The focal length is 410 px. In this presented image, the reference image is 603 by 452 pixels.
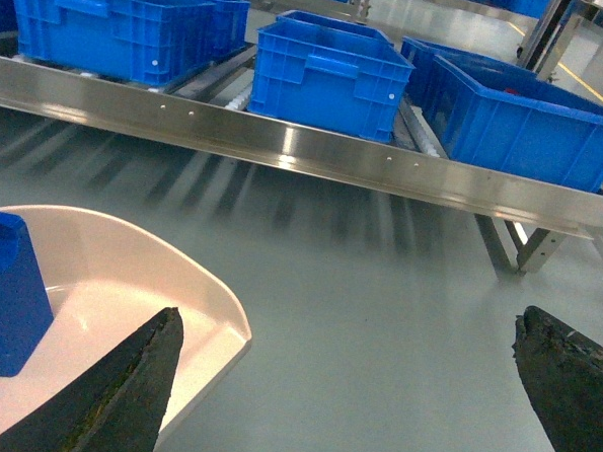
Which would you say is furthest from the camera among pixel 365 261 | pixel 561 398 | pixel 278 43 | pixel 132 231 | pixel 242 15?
pixel 242 15

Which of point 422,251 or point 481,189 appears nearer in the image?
point 481,189

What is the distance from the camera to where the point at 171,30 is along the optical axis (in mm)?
865

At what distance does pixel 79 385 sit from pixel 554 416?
9.5 cm

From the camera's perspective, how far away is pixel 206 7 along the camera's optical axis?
1065 millimetres

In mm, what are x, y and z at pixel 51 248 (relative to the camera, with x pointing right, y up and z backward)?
(-166, -15, -269)

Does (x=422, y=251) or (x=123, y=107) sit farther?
(x=422, y=251)

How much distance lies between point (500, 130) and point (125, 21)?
782 millimetres

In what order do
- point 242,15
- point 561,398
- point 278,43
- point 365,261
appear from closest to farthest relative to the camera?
point 561,398 < point 278,43 < point 365,261 < point 242,15

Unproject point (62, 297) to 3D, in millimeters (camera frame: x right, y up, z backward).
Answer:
(-159, -48, -270)

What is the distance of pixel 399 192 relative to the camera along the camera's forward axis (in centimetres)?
85.8

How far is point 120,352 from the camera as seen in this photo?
81 millimetres

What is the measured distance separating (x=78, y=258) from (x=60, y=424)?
0.24m

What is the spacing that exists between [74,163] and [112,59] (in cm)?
42.3

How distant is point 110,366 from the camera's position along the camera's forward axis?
3.02 inches

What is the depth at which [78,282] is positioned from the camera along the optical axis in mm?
279

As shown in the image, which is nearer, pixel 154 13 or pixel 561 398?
pixel 561 398

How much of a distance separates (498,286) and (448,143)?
0.46 meters

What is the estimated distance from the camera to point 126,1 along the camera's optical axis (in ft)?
2.59

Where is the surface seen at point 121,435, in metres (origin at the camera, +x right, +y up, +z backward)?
(-0.033, -0.039, -0.074)

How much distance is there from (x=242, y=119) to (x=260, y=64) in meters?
0.11

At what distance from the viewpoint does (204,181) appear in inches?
47.44

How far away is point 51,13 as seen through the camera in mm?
820
